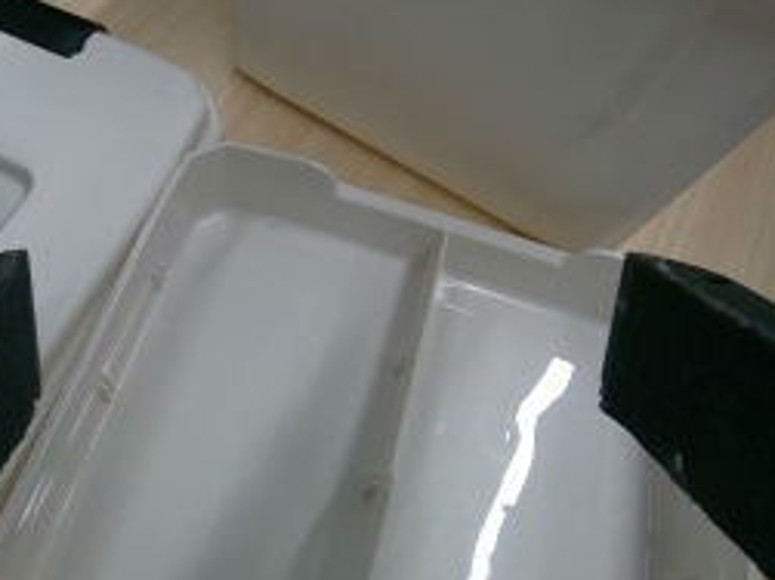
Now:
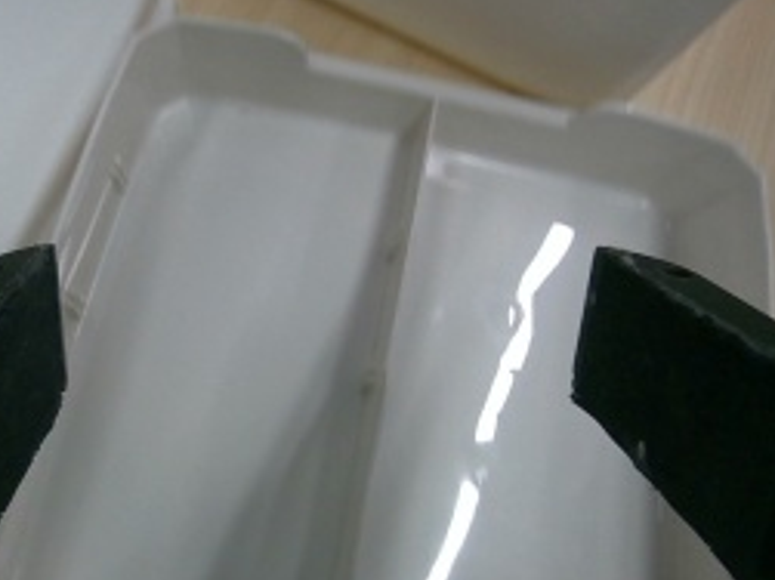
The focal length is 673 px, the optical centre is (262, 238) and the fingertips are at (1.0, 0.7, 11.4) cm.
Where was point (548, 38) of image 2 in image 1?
[547, 187]
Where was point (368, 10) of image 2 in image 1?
[390, 150]
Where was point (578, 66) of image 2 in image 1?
[573, 214]
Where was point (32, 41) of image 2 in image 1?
[97, 152]
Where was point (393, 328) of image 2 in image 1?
[399, 437]
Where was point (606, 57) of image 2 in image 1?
[598, 208]
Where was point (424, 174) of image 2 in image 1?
[433, 297]
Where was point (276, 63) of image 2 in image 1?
[307, 188]
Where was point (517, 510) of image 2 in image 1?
out of view
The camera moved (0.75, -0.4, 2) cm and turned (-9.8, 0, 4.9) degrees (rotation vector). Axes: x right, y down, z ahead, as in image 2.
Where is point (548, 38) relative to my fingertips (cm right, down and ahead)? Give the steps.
Same point in image 1: (547, 187)
Lens distortion: small
Corrected for the turn = (547, 187) rotated by (9.8, 0, -4.9) degrees = (545, 43)
Shift in y = 43 - 38 = 5 px, too small to triangulate
Depth by eye: about 18.4 cm
Right of the camera = (x - centre x) * depth / focal length = (548 - 262) * 18.4 / 673 = 7.8 cm
Down from the camera = (y - centre y) * depth / focal length = (38 - 238) * 18.4 / 673 = -5.5 cm
Offset = (right, down, depth) - fingertips = (7.8, -5.5, 18.4) - (1.0, 0.7, 11.4) = (6.8, -6.2, 7.0) cm
Between the fingers? no
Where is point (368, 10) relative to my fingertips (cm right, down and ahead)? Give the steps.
Same point in image 1: (390, 150)
Lens distortion: small, but the parallax is too slight for a reliable depth
Depth by eye: about 21.2 cm
Right of the camera = (x - centre x) * depth / focal length = (368 - 262) * 21.2 / 673 = 3.3 cm
Down from the camera = (y - centre y) * depth / focal length = (10 - 238) * 21.2 / 673 = -7.2 cm
Offset = (right, down, depth) - fingertips = (3.3, -7.2, 21.2) - (1.0, 0.7, 11.4) = (2.3, -7.9, 9.8) cm
Between the fingers? no
